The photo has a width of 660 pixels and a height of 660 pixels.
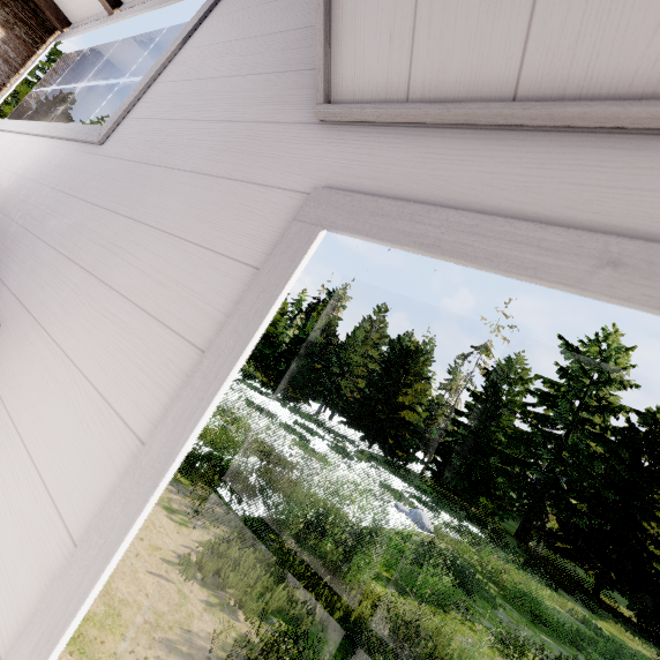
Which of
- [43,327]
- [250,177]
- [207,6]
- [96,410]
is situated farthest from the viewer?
[207,6]

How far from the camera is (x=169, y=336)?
35.2 inches

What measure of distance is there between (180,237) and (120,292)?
9.3 inches

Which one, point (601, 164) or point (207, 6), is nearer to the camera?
point (601, 164)

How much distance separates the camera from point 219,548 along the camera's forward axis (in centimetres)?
615

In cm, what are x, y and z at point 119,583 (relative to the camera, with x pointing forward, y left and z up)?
(464, 252, -303)

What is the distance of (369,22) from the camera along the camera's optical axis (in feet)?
2.63

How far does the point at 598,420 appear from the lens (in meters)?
37.2

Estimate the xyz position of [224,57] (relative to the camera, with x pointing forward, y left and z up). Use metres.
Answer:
(1.48, 0.43, 1.11)

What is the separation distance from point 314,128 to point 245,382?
2916cm

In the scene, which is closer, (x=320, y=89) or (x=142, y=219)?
(x=320, y=89)

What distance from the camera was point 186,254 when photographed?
3.30 ft

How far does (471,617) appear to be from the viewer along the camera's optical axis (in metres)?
9.59

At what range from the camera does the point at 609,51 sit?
0.56 meters

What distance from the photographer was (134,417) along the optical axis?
2.73 ft

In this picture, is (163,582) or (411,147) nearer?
(411,147)

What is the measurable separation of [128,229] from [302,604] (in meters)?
6.39

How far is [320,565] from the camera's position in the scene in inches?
270

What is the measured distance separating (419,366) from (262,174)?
2254 inches

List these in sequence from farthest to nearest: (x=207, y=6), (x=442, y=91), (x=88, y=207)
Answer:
1. (x=207, y=6)
2. (x=88, y=207)
3. (x=442, y=91)

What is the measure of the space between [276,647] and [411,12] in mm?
6034

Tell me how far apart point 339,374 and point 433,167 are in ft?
185

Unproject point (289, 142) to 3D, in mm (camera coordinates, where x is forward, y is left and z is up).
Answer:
(1006, 112, 519)
